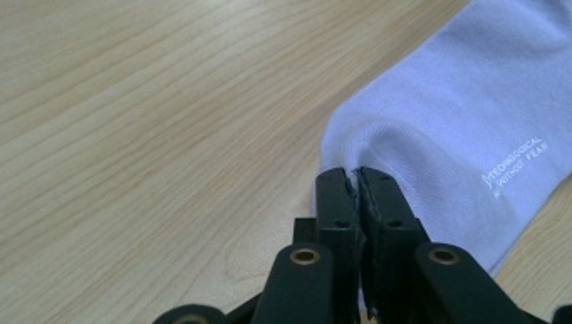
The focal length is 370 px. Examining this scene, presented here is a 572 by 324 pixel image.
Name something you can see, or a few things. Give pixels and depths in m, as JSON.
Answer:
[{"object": "sock", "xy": [495, 103], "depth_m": 0.142}]

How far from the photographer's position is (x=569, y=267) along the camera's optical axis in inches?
5.53

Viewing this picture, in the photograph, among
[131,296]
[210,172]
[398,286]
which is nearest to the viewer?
[398,286]

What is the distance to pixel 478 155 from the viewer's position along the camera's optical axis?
128 mm

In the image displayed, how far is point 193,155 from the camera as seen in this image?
0.547 feet

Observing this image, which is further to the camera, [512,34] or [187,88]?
[187,88]

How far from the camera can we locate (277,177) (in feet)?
0.528

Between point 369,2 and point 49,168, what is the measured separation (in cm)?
18.7

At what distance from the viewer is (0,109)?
17.9 centimetres

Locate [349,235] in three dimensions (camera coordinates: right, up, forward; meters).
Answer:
(0.013, -0.015, 0.072)

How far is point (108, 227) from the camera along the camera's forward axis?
0.495 ft

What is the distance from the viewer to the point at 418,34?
0.204 m

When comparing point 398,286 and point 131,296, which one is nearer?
point 398,286

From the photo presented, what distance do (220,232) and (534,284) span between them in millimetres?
129

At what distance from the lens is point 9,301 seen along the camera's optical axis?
0.138 meters

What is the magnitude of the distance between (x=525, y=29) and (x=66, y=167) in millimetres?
199

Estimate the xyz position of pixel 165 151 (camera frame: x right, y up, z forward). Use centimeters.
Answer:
(-5.3, 0.4, 16.7)

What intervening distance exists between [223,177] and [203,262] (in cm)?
3.8
